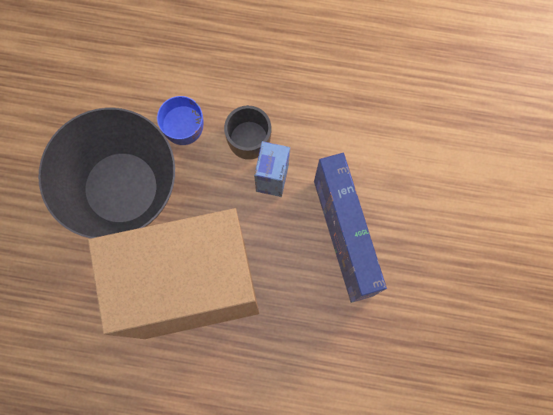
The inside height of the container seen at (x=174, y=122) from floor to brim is 1 inch.
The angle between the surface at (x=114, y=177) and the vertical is 90 deg.
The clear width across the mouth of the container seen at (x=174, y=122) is 2 inches.
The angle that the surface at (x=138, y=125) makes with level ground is 70 deg.
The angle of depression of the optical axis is 78 deg.
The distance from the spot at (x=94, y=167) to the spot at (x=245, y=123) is 7 inches.
